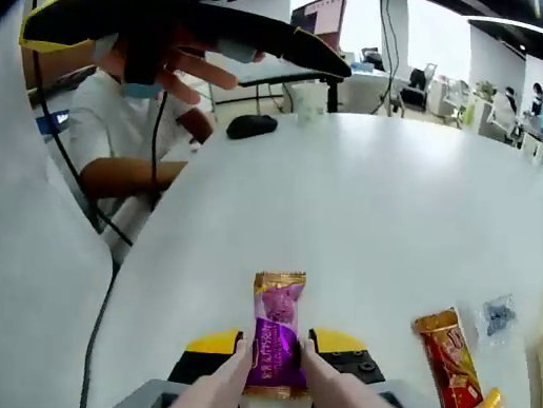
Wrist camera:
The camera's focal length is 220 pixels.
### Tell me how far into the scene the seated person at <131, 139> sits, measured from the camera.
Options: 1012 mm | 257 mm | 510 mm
510 mm

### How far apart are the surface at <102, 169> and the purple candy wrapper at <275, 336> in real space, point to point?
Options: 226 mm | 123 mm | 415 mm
415 mm

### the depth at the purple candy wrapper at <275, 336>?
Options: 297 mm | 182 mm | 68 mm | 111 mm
111 mm

